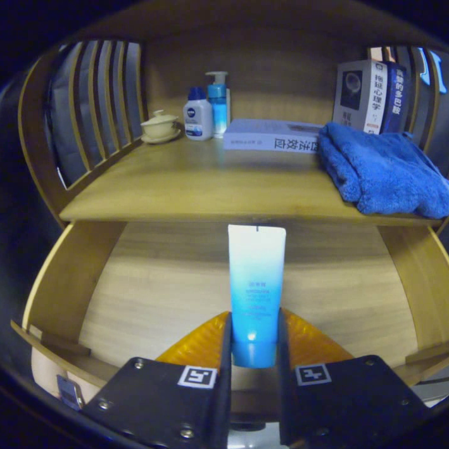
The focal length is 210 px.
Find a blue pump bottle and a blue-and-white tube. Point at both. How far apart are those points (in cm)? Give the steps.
Blue pump bottle: at (218, 101), depth ≈ 32.6 cm
Blue-and-white tube: at (256, 279), depth ≈ 12.4 cm
Gap in the image plane ≈ 34.9 cm
Depth gap = 32.6 − 12.4 = 20.2 cm
Total distance = √(gap in the image plane² + depth gap²) = √(34.9² + 20.2²) = 40.3 cm
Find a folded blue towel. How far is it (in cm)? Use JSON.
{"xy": [384, 171], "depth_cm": 16.7}
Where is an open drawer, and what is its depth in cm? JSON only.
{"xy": [149, 297], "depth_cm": 24.2}
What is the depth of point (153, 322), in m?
0.217
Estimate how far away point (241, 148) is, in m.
0.320
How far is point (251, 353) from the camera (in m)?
0.114
